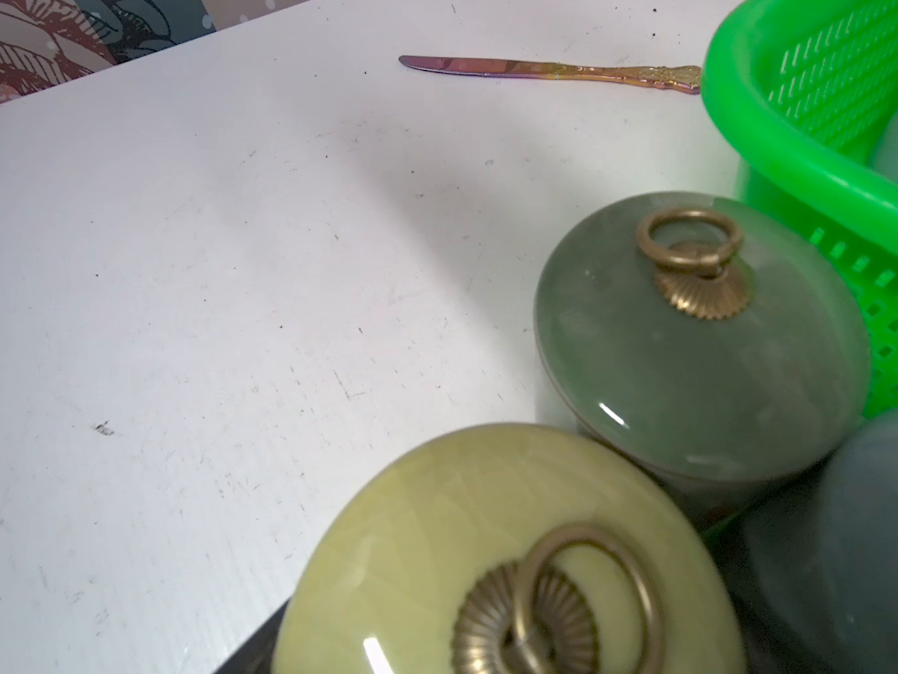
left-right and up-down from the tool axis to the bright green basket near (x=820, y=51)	4.9 inches right; 4.4 inches up
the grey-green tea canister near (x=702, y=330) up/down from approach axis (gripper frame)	2.0 inches up
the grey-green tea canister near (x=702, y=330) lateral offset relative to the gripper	1.6 inches right
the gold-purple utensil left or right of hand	right
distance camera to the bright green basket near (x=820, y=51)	7.0 inches
